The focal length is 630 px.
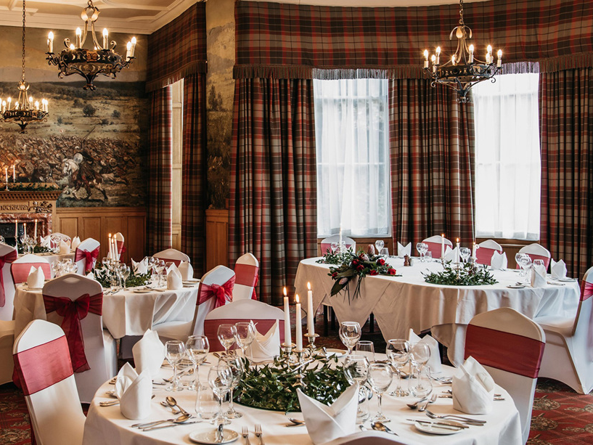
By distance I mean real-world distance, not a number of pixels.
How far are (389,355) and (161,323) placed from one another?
10.3 ft

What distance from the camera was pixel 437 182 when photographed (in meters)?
8.93

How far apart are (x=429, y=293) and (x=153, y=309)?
7.37 ft

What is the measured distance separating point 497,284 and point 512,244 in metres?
3.94

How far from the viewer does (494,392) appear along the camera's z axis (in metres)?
2.52

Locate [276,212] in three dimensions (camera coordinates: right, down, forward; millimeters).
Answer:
(-289, -145, 8896)

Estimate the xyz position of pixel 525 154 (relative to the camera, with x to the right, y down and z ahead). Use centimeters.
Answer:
(323, -96, 888)

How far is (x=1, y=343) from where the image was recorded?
4.92 metres

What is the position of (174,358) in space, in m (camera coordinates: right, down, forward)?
(-0.49, 0.55, 2.51)

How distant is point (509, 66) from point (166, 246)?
6088 millimetres

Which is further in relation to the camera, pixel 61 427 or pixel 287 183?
pixel 287 183

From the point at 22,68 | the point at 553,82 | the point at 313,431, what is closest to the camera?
the point at 313,431

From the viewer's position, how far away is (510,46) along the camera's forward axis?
27.8 ft

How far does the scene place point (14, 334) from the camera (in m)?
4.94

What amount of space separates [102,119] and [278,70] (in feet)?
12.9

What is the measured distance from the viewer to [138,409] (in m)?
2.25

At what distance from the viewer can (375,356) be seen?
2982mm

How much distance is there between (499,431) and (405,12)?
7.63 m

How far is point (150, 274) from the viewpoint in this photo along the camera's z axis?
5.67m

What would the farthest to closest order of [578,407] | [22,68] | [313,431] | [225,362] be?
[22,68] → [578,407] → [225,362] → [313,431]

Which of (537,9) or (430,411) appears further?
(537,9)

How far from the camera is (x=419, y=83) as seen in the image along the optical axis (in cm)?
894

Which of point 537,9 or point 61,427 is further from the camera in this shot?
point 537,9
